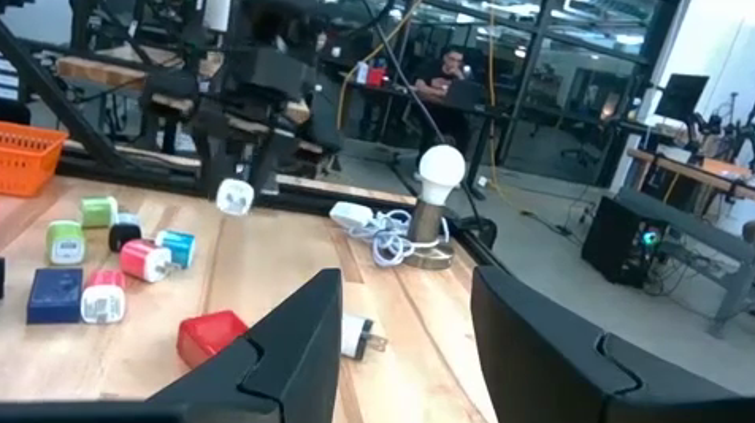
Query: how far to strafe and how far to raise or lower to aim at the red block at pixel (x=208, y=331)
[cm] Roughly is fine. Don't use digits.
Result: Left: thirteen centimetres; down: sixteen centimetres.
Query: how far is the blue block at pixel (x=57, y=289) off the gripper centerline, left or right? [cm] Roughly is fine. Don't use digits.
Result: Left: twenty-six centimetres.
Query: How far must I push the gripper forward so the fingertips line up with the blue block at pixel (x=57, y=289)? [cm] Roughly is fine. Don't use digits.
Result: Twenty-six centimetres.
